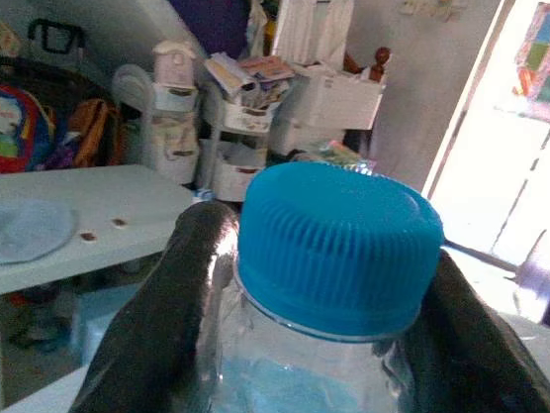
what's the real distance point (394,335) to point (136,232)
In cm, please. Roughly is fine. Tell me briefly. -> The 3D distance between point (394,335) and point (136,232) comes to 102 cm.
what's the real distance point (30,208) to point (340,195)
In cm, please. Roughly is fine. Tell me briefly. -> The 3D distance between point (30,208) and point (340,195) comes to 104 cm.
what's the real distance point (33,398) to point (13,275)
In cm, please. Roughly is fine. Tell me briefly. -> The 3D distance between point (33,398) and point (13,275) comes to 65 cm.
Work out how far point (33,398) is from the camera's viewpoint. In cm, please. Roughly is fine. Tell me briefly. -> Looking through the camera, point (33,398) is about 25 cm away.
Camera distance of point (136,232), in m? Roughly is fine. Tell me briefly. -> The estimated depth of point (136,232) from the camera is 1.01 m.
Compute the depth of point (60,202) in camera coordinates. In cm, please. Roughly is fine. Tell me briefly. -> The range from the camera to point (60,202) is 104 cm.
